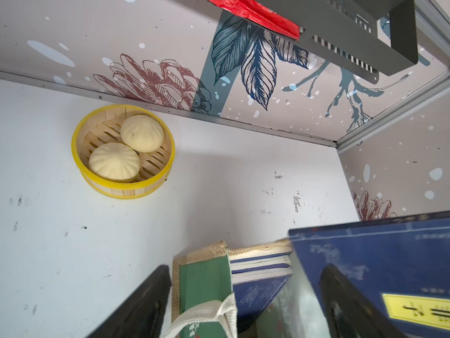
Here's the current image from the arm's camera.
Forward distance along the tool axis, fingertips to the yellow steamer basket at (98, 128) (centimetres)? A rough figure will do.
30 cm

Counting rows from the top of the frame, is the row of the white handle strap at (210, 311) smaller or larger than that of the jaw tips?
Larger

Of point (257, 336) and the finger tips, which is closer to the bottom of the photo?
Point (257, 336)

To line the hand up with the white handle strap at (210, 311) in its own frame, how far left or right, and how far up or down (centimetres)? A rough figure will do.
3 cm to the left; 11 cm down

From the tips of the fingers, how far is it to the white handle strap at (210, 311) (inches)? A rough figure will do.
5 in

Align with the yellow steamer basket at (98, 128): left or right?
Left

